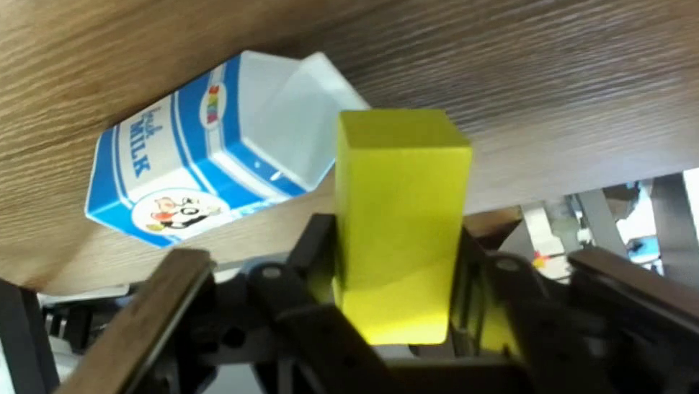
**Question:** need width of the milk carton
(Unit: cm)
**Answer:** About 5.2 cm

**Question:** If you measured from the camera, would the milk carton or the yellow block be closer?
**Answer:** The yellow block

